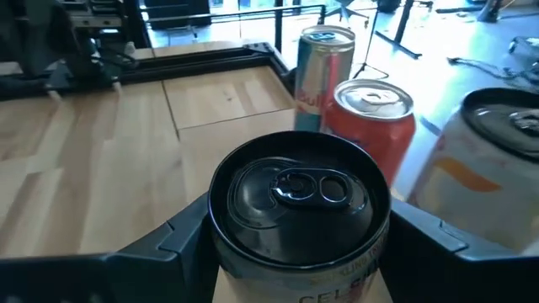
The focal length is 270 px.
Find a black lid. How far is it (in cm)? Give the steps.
Position in the image: (292, 197)
Opposite edges: (209, 198), (387, 198)
Size in pixels = 387 - 209 = 178 px
Real size ≈ 5.2 cm
Distance from the camera = focal length * real size / size in pixels = 270 * 5.2 / 178 = 7.9 cm
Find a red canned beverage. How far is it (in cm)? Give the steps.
Position in the image: (367, 114)
Opposite edges: (335, 90), (407, 146)
Size in pixels = sqrt((407 - 335)^2 + (146 - 90)^2) = 91 px
Real size ≈ 6.2 cm
Distance from the camera = focal length * real size / size in pixels = 270 * 6.2 / 91 = 18.4 cm
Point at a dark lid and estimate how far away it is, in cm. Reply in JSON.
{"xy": [500, 109], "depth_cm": 11.9}
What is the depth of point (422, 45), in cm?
298.8
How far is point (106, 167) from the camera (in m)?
0.370
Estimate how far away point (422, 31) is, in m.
3.302
